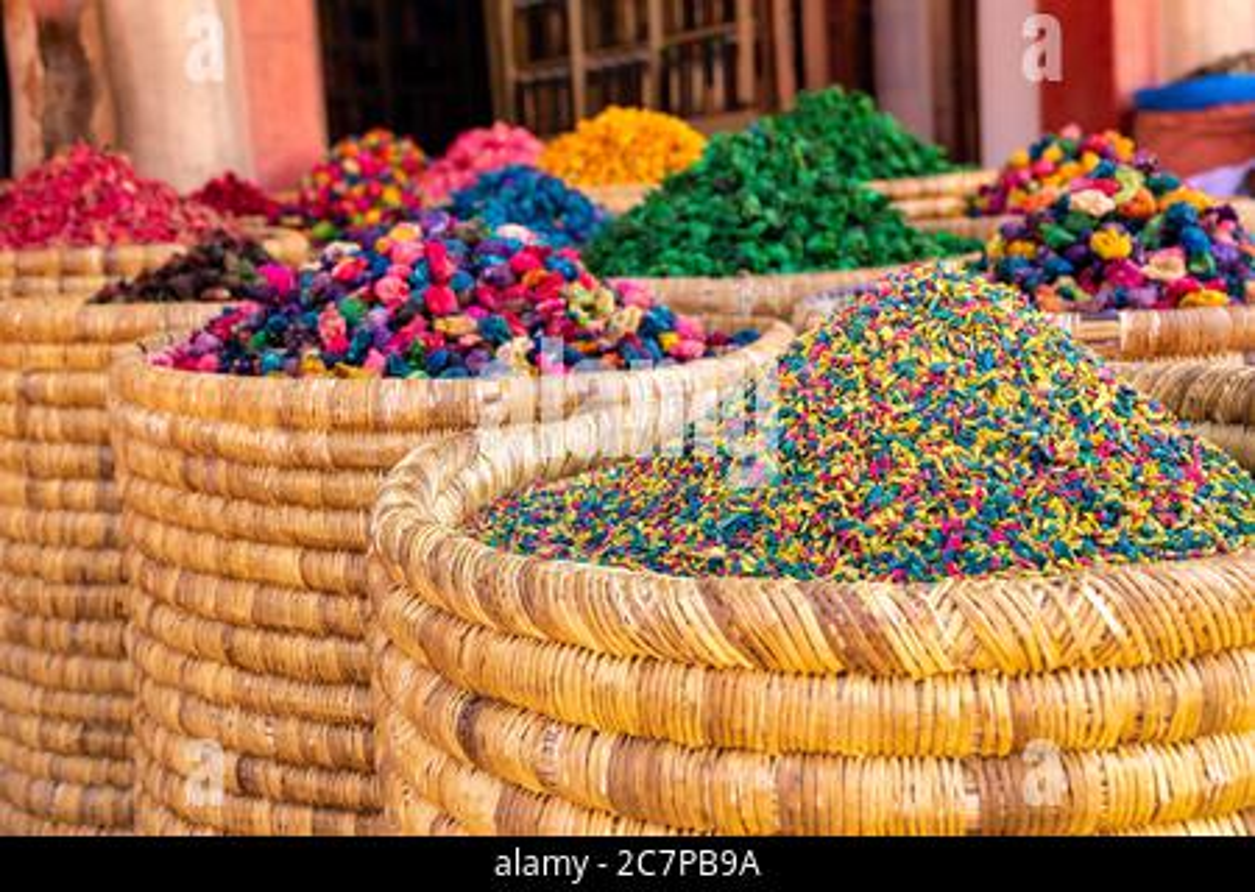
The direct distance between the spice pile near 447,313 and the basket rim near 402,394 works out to 0.2 m.
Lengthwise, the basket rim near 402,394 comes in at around 0.5 m.
